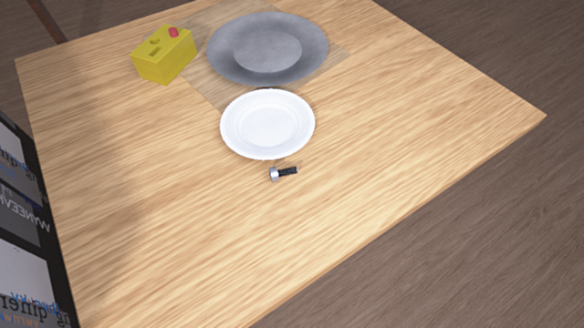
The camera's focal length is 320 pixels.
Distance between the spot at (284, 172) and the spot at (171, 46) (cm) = 31.0
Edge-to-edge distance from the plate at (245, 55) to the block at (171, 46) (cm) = 2.1
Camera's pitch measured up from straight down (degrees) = 35
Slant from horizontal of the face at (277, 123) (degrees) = 0
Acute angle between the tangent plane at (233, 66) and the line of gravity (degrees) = 75
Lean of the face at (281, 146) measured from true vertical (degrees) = 70
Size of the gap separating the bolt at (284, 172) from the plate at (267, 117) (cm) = 1.2
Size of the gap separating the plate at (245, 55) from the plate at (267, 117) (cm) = 0.6
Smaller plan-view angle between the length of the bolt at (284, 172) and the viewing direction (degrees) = 77
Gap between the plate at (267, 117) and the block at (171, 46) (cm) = 13.7
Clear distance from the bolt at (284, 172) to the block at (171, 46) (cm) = 26.6
